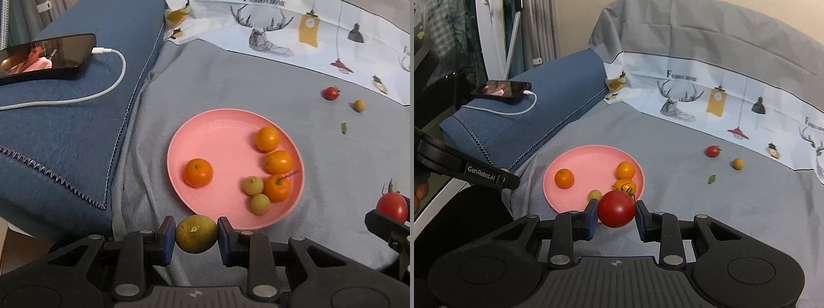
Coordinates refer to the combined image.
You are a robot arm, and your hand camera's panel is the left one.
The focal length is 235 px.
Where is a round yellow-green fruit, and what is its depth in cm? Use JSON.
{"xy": [197, 233], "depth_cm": 12.8}
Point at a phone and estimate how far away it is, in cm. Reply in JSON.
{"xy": [39, 58], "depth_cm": 20.7}
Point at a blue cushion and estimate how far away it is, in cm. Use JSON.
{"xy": [78, 118], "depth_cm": 21.7}
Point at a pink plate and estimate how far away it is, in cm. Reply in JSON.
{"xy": [222, 131], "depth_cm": 36.7}
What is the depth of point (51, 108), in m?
0.20
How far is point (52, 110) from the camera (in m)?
0.20
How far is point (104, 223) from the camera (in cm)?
25.0
